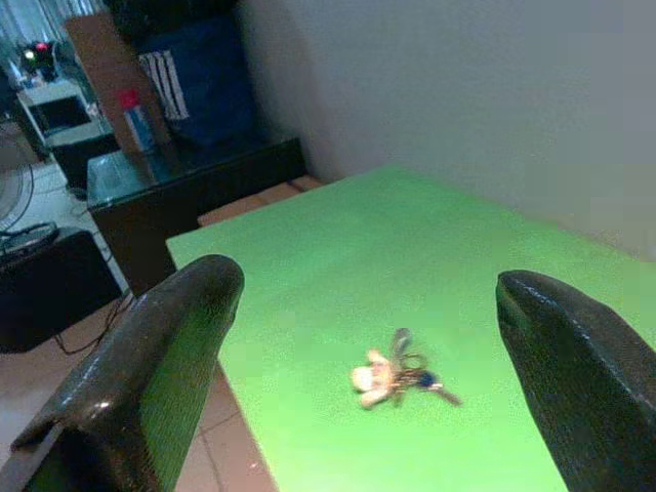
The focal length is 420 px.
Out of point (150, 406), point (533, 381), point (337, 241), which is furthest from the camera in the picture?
point (337, 241)

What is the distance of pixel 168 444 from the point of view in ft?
0.23

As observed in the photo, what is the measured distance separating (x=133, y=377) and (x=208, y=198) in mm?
948

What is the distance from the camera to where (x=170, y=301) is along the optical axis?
0.08 meters

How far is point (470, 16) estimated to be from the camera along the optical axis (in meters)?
0.51

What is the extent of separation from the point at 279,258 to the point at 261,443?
270 millimetres

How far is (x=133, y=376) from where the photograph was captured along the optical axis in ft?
0.20

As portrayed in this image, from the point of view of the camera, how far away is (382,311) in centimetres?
44.8

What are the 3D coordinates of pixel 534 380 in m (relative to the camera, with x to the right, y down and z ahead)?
(0.042, 0.027, 0.086)

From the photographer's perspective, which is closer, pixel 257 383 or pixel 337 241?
pixel 257 383

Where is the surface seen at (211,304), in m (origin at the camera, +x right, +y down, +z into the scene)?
(-0.024, 0.011, 0.085)

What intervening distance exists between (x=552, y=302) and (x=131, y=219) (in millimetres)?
948

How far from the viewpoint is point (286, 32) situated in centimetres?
88.3

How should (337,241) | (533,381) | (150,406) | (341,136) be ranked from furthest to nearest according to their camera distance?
(341,136), (337,241), (533,381), (150,406)

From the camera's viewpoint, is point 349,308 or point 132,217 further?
point 132,217

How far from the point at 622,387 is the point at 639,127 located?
0.45 meters

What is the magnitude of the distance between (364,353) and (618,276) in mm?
288

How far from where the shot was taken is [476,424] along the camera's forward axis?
325 mm

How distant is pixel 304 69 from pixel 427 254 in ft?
1.84

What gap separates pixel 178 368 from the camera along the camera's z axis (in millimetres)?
71

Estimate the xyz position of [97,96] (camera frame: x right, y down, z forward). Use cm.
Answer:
(-60.7, -39.8, 107.8)

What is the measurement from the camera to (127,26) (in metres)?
0.99

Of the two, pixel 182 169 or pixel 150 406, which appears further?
pixel 182 169
